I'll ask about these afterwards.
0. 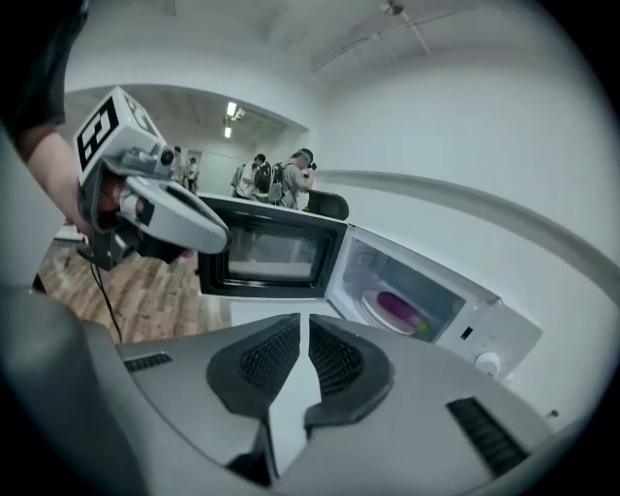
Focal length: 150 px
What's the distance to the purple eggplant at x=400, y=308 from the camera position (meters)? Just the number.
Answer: 0.333
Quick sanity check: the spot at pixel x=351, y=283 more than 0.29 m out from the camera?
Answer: Yes.
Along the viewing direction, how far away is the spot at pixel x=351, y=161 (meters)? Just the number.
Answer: 1.609
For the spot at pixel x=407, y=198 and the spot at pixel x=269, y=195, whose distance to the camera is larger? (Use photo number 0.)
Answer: spot at pixel x=269, y=195
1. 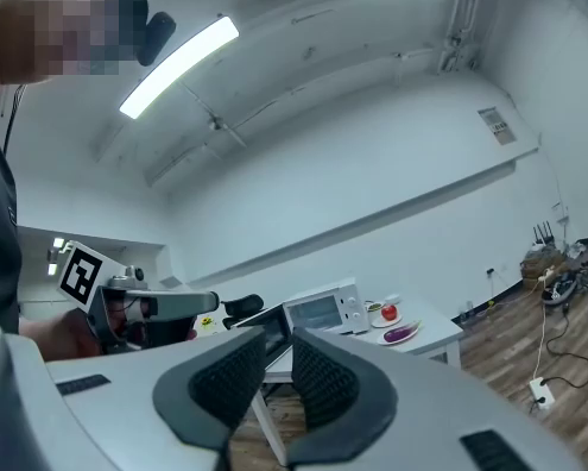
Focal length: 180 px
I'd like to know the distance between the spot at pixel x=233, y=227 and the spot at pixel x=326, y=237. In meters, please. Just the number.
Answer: 1.214
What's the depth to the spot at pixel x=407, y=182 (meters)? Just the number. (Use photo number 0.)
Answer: 1.173
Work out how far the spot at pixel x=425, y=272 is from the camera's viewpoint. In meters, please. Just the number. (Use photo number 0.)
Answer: 0.213
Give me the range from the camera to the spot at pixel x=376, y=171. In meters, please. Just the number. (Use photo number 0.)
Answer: 1.327
